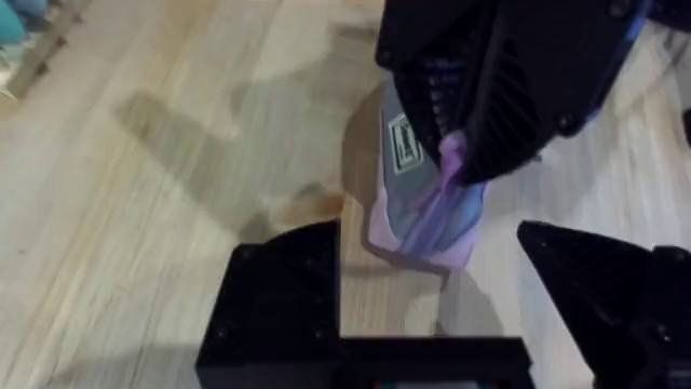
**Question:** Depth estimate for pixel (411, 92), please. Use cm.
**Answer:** The camera is 17.8 cm from pixel (411, 92).

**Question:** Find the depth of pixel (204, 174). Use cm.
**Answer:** Depth: 26.9 cm.

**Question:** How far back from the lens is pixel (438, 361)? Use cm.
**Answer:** 9.2 cm from the camera.

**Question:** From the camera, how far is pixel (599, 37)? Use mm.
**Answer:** 120 mm.

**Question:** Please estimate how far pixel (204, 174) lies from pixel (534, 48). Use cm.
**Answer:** Somewhere around 21.2 cm.

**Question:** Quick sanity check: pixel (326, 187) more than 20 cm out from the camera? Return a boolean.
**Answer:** True

